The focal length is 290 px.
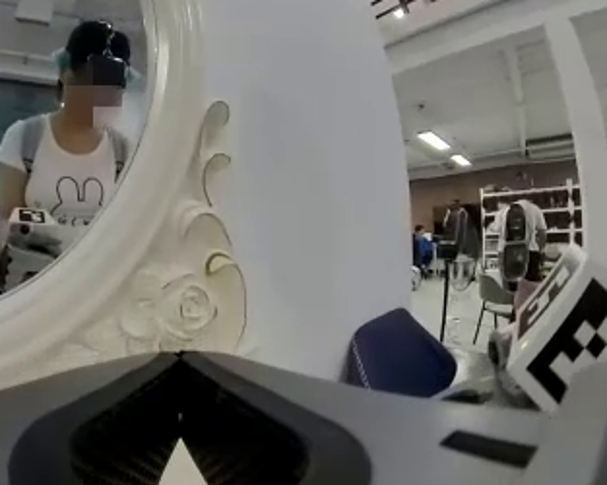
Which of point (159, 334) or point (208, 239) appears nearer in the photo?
point (159, 334)

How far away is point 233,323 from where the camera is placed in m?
0.330

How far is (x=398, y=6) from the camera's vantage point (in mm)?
2656

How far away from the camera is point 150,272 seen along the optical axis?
0.252 m

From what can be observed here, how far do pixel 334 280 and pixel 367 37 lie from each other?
0.734 m

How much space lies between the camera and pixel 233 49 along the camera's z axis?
0.366m

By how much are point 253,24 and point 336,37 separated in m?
0.317

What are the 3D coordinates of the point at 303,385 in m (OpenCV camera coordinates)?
(0.002, 0.042, 0.088)

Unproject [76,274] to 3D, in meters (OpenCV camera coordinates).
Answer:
(-0.177, 0.032, 0.187)

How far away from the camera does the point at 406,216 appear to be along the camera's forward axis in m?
0.930

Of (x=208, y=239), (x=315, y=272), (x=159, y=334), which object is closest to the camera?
(x=159, y=334)

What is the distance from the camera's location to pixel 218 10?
13.46 inches

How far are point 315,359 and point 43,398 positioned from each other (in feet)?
1.701

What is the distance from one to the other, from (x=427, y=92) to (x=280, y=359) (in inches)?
151.00

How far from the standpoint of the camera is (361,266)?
672 millimetres

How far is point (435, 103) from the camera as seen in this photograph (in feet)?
12.635

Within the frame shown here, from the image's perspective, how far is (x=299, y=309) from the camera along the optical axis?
0.490m

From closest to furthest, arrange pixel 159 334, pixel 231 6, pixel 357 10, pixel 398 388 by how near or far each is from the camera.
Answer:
pixel 159 334, pixel 231 6, pixel 398 388, pixel 357 10

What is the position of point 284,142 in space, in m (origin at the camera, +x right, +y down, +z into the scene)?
(-0.024, -0.155, 0.452)

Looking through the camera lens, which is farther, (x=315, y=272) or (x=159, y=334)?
(x=315, y=272)

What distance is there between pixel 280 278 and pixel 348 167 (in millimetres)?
299

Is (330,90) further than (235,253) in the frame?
Yes

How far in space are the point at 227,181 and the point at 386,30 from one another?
3204 millimetres
